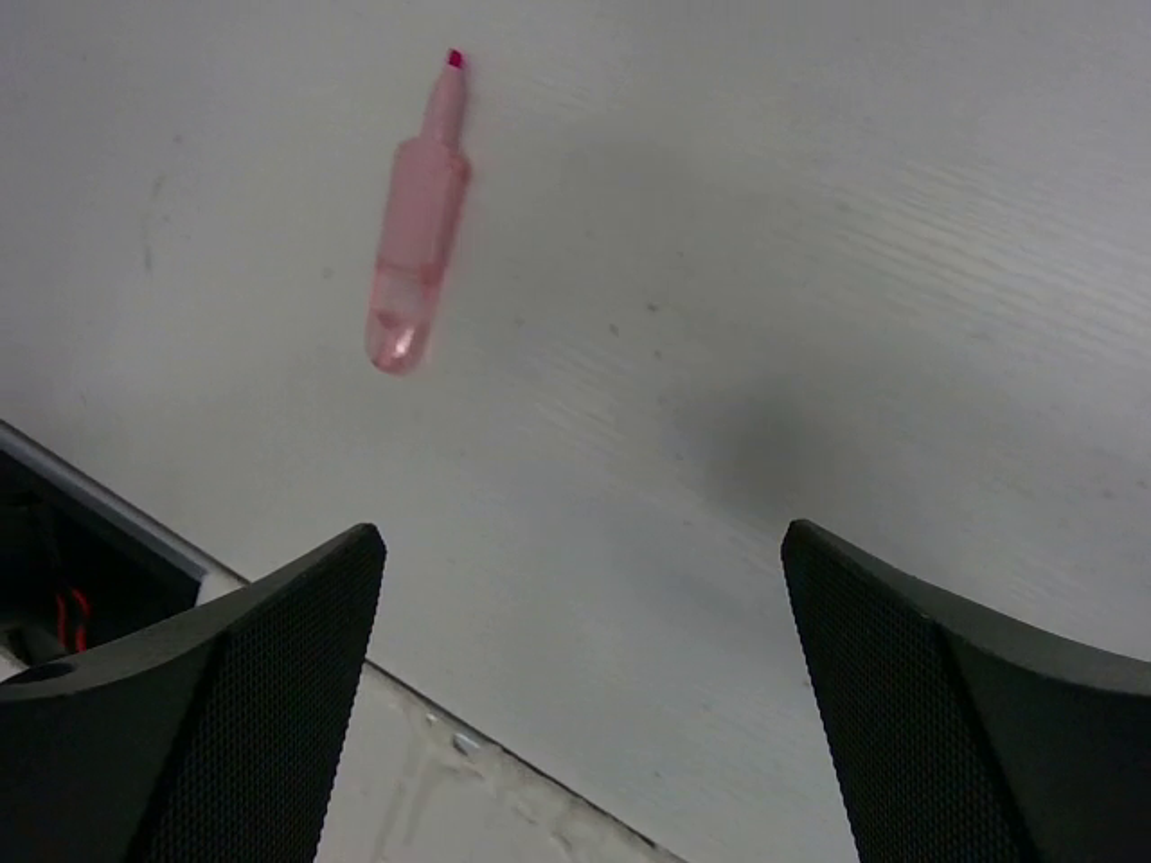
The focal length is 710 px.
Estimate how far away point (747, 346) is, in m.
0.234
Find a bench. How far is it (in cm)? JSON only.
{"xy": [810, 270], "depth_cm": 22.4}
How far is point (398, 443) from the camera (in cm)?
28.2
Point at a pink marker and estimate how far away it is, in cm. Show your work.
Position in the image: (418, 234)
Endpoints: (386, 370), (458, 51)
Size in pixels = √((458 - 386)² + (370 - 51)²) = 327 px
Real size ≈ 11.6 cm
Depth = focal length · real size / size in pixels = 710 · 11.6 / 327 = 25.2 cm
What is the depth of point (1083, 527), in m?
0.210
